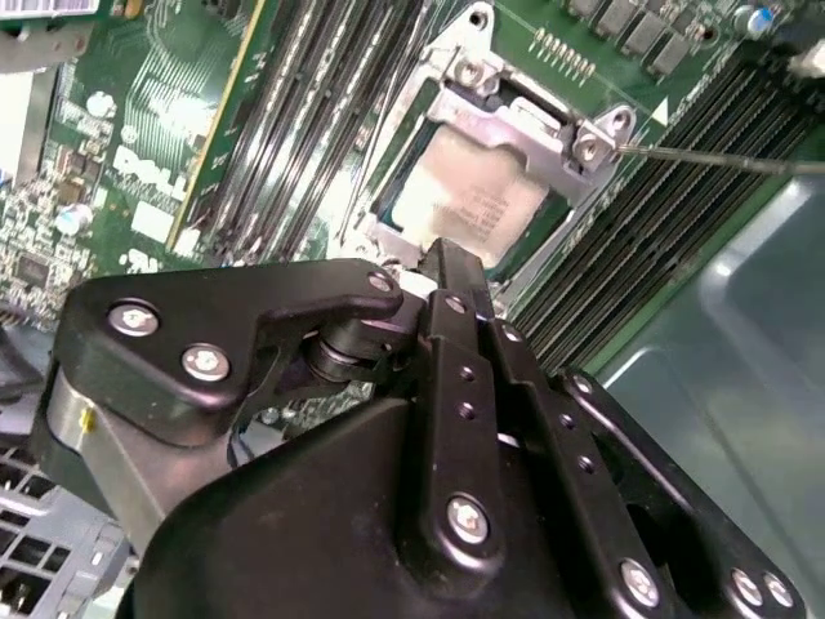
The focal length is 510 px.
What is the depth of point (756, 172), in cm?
17.2
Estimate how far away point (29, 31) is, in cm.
11.4
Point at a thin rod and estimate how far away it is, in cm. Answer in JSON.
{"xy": [722, 157], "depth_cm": 16.8}
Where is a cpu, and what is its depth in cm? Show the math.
Location: (464, 214)
Edges: (412, 168), (523, 233)
Apparent span = √((523 - 412)² + (233 - 168)²) = 129 px
Real span ≈ 4.4 cm
Distance = focal length × real span / apparent span = 510 × 4.4 / 129 = 17.4 cm
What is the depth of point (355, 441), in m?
0.078
